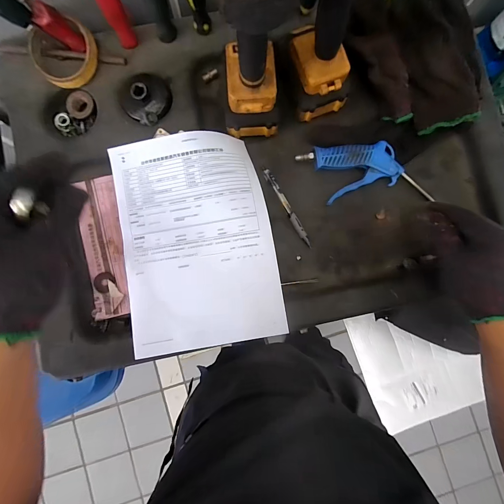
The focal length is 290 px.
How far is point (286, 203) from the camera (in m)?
0.43
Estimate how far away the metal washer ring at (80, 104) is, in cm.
41.8
